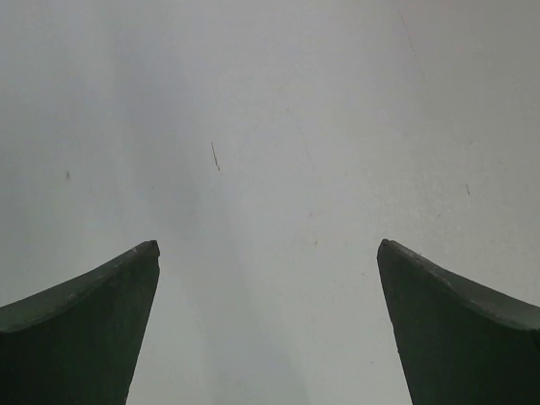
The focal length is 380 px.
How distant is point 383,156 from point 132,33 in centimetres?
25.2

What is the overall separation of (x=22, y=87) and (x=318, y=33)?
27.1cm

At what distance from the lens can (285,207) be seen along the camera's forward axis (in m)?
0.353

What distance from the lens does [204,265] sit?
35.8cm

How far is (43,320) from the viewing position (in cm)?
7.4

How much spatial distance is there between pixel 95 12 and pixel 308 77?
0.197m

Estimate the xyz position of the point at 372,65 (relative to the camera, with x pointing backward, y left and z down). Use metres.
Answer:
(-0.340, -0.093, -0.125)

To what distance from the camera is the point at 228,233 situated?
354 mm

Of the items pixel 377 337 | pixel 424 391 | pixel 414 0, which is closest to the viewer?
pixel 424 391

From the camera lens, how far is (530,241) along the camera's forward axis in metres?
0.360

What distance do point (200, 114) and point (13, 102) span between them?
168 mm

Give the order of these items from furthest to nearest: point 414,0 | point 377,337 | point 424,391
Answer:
point 377,337 > point 414,0 > point 424,391

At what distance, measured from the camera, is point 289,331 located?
1.200ft

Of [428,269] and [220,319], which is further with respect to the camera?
[220,319]

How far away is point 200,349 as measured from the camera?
14.44 inches

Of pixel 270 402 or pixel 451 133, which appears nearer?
pixel 451 133

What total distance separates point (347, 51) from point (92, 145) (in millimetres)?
247

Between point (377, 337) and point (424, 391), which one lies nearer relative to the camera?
point (424, 391)

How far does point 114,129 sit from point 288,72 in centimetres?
16.7

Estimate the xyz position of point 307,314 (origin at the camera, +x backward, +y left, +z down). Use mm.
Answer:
(-364, -36, 109)

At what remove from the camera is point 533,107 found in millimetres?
346

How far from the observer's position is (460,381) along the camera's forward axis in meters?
0.085

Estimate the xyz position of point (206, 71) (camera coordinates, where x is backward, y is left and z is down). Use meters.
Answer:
(-0.338, 0.057, -0.117)
